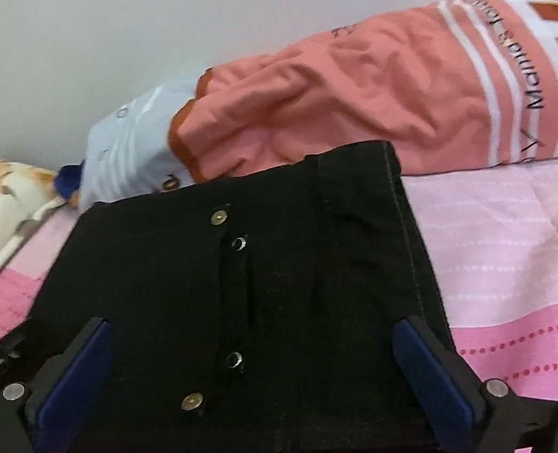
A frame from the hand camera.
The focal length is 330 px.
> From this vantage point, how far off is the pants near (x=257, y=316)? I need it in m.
0.145m
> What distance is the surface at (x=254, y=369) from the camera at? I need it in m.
0.128m
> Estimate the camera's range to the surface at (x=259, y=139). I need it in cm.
30.0cm
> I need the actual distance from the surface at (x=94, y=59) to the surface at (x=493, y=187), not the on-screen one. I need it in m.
0.536m
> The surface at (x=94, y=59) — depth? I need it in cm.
40.0cm
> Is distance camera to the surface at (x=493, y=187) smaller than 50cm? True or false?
true
